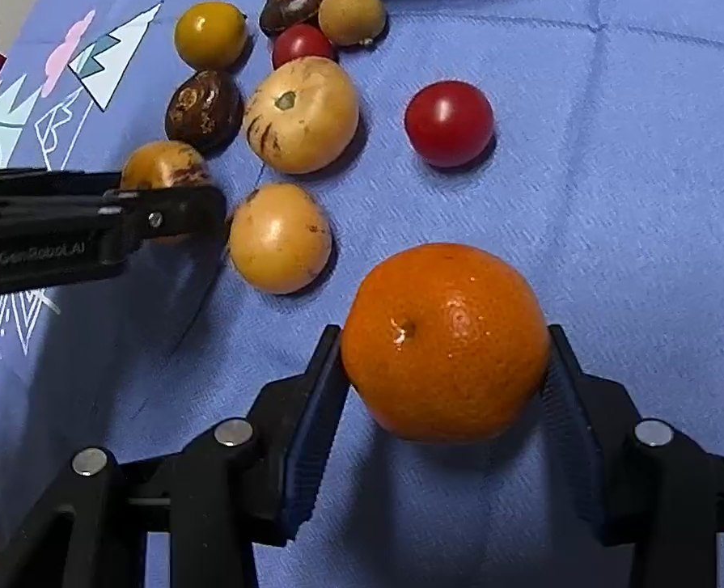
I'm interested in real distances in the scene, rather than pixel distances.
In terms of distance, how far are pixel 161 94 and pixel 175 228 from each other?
0.13 metres

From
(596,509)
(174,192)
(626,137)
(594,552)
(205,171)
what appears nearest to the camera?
(596,509)

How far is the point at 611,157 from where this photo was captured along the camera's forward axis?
0.489ft

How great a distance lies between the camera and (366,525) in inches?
6.27

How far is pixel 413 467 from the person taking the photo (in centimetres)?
15.7

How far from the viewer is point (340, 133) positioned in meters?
0.17

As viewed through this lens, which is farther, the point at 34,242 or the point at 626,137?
the point at 626,137

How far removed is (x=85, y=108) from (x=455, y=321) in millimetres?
319

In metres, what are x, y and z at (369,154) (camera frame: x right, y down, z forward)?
(0.002, -0.054, 0.189)

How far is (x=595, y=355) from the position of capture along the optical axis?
14.1 centimetres

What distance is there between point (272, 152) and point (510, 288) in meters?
0.11

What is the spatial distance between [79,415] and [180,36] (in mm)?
200

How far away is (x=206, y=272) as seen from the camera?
0.21 meters

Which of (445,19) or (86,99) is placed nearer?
(445,19)

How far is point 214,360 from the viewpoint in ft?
0.65

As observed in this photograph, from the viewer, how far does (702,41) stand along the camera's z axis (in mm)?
140

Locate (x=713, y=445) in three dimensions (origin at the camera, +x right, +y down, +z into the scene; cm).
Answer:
(10.3, 5.1, 11.9)

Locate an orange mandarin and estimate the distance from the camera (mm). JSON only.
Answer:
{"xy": [444, 343], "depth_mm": 95}
